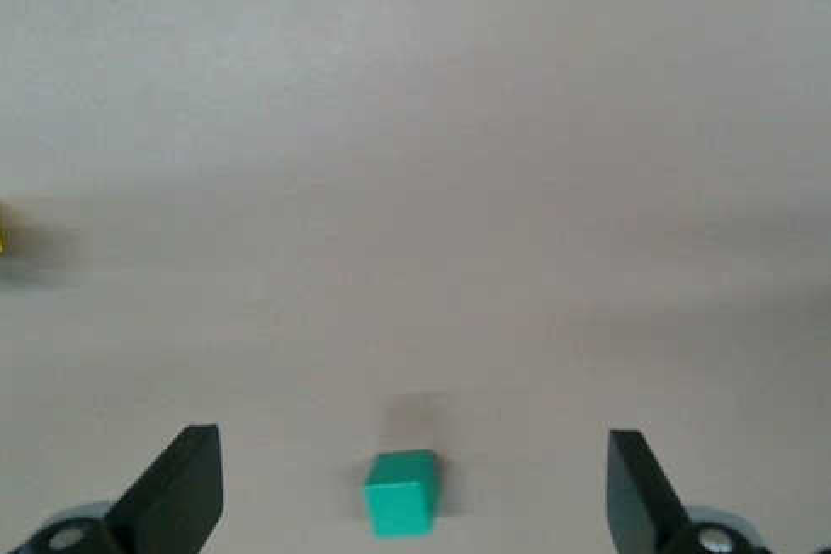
Q: Tell the distance of the fingers tips to the green cube seen at (401, 483).
A: 40.2cm
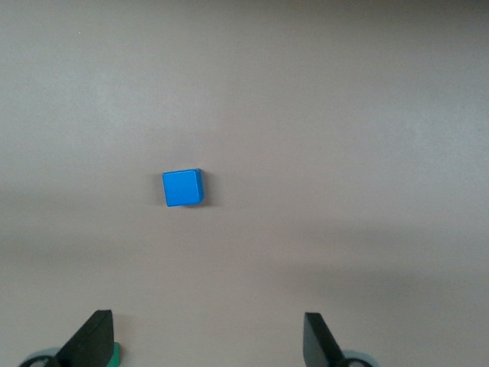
Q: Tell the distance of the fingers tips to the blue block seen at (183, 184).
A: 31.2cm
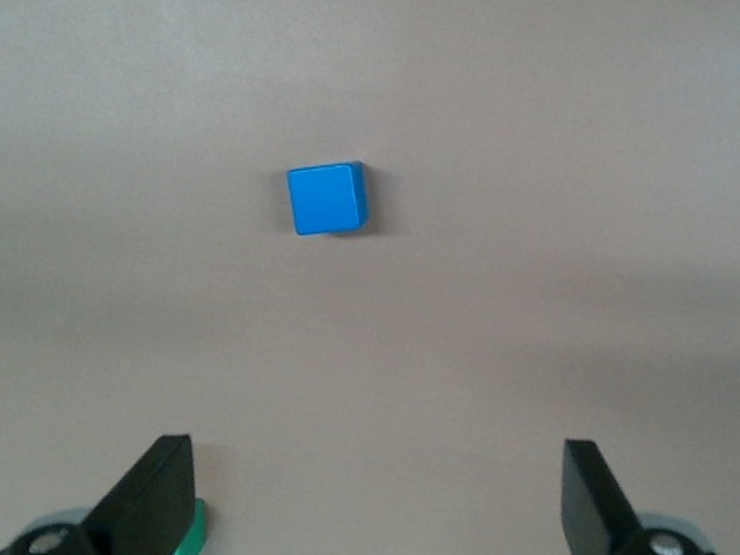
Q: Tell the distance of the fingers tips to the blue block seen at (330, 200).
A: 31.2cm
